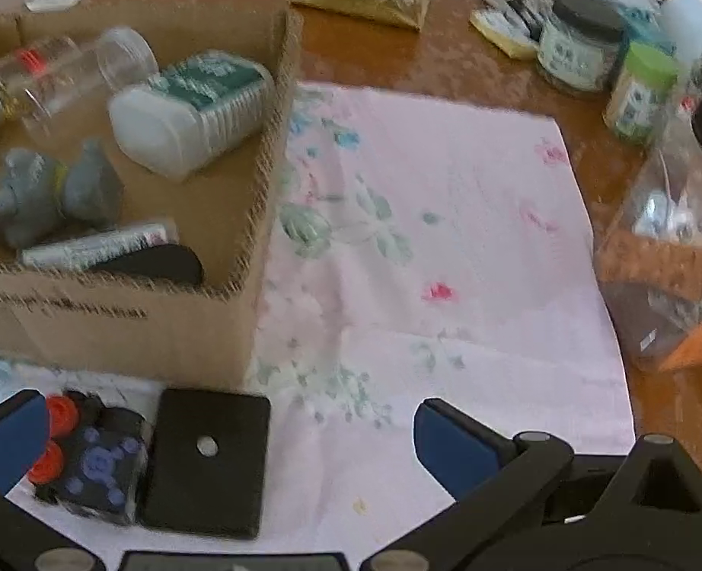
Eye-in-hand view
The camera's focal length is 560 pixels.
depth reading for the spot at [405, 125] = 397 millimeters
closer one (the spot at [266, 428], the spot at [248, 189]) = the spot at [266, 428]
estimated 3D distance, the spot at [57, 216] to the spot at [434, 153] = 247 millimeters
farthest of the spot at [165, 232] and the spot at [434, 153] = the spot at [434, 153]
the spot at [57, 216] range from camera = 258 millimeters
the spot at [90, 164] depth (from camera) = 255 millimeters
